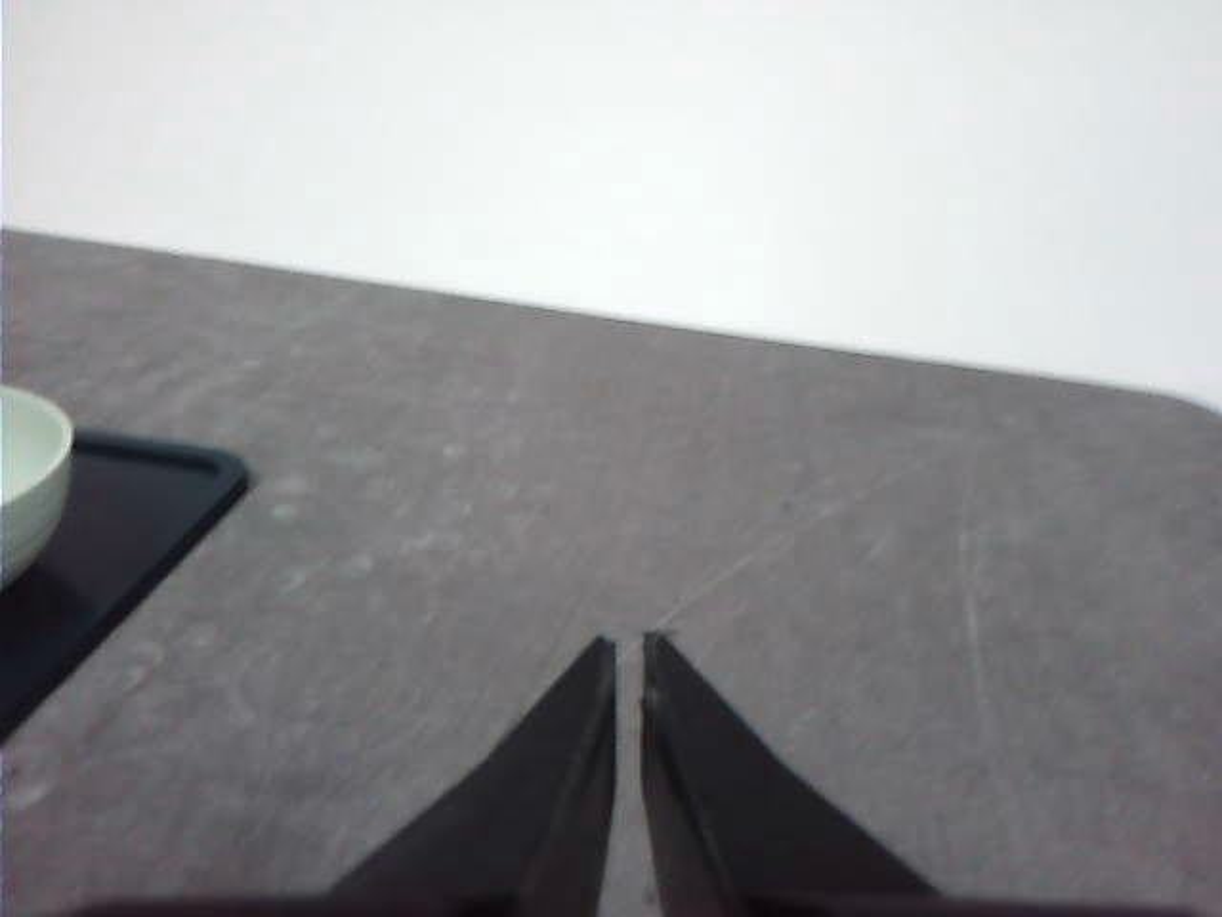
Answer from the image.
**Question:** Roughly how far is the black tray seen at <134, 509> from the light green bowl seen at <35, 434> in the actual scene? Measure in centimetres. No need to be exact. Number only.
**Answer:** 6

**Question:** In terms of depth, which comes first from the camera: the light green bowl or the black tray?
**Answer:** light green bowl

